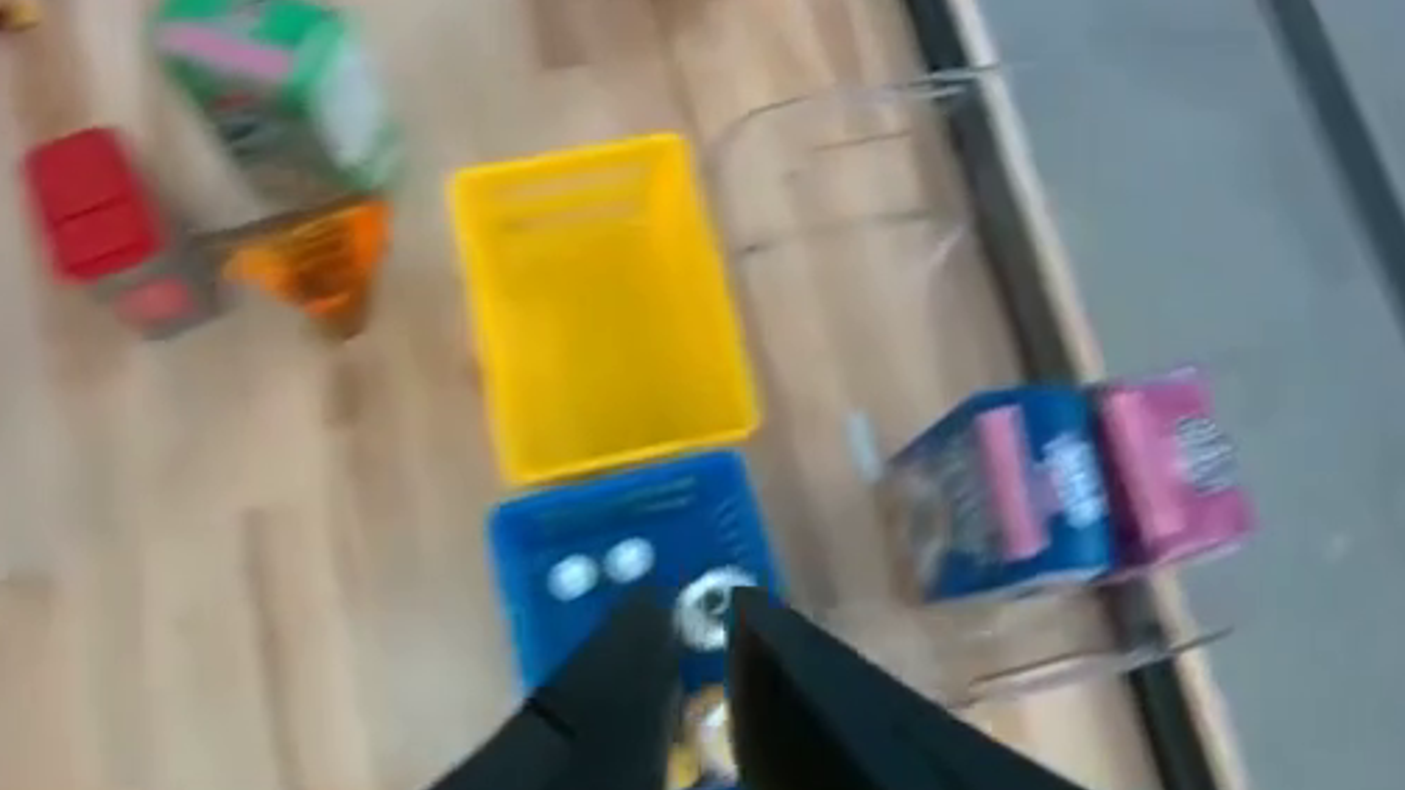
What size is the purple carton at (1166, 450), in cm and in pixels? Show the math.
True size ≈ 6.9 cm
Edge pixels: (1151, 377), (1189, 560)
Apparent size = sqrt((1189 - 1151)^2 + (560 - 377)^2) = 187 px
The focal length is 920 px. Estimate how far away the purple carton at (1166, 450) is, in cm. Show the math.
Distance = focal length * true size / apparent size = 920 * 6.9 / 187 = 33.9 cm
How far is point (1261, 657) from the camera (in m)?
1.281
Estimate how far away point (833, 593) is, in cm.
45.0
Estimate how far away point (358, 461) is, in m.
0.451
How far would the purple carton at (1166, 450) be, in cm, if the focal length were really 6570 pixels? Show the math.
Distance = focal length * true size / apparent size = 6570 * 6.9 / 187 = 242.4 cm
